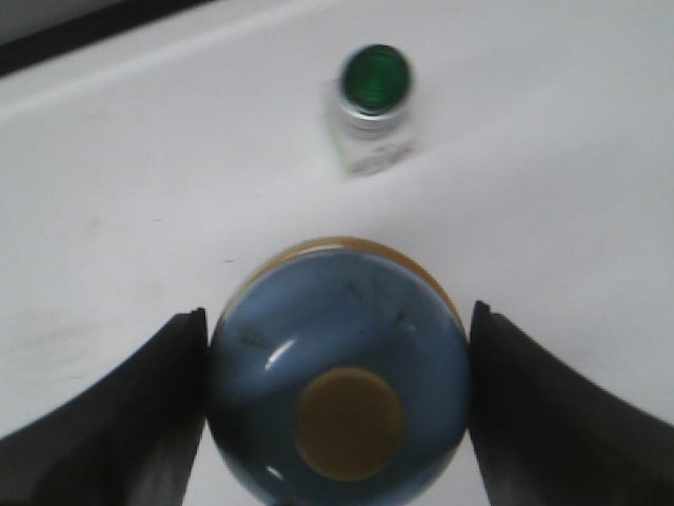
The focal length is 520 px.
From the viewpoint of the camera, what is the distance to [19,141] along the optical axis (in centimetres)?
23.8

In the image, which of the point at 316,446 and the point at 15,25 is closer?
the point at 316,446

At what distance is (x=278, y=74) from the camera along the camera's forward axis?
24.6cm

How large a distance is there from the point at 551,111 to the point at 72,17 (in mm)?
226

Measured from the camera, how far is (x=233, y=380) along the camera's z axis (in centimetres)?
9.8

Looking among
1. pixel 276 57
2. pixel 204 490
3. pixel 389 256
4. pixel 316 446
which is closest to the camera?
pixel 316 446

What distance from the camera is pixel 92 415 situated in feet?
0.243

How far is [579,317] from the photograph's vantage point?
9.30 inches

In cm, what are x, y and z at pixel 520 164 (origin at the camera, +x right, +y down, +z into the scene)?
(8.6, -3.1, 24.5)

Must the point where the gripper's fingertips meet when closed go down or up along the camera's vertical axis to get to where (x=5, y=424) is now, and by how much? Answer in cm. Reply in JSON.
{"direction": "down", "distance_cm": 4.8}

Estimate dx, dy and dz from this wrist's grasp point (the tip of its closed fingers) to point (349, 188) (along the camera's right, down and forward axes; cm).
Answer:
(0.6, -5.3, 12.5)

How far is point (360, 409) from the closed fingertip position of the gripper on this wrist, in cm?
2.5

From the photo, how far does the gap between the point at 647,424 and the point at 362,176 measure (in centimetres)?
18.3

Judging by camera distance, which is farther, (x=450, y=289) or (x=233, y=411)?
(x=450, y=289)

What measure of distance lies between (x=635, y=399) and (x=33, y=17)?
0.311 m

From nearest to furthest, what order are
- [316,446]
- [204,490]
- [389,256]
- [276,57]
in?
[316,446] < [389,256] < [204,490] < [276,57]

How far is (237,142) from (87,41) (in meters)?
0.085

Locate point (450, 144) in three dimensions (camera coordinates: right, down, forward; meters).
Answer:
(0.053, -0.041, 0.245)

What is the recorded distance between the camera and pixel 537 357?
0.091 meters

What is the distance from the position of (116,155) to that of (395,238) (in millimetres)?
133

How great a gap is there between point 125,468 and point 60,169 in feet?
0.661

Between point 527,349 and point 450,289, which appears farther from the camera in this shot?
point 450,289

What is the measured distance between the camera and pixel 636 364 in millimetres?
234

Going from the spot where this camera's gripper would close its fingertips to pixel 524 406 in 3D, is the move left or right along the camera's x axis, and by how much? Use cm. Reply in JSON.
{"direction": "right", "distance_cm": 3.1}

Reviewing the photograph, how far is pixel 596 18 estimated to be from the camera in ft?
0.835

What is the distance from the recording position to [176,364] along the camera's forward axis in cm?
9.1

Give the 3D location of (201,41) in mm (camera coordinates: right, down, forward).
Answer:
(-64, -90, 247)
